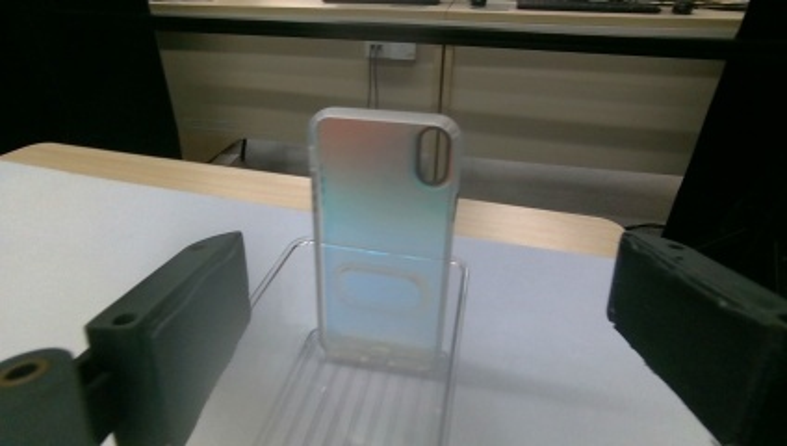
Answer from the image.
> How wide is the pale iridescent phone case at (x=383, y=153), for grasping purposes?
7 centimetres
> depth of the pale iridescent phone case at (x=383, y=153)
19 centimetres
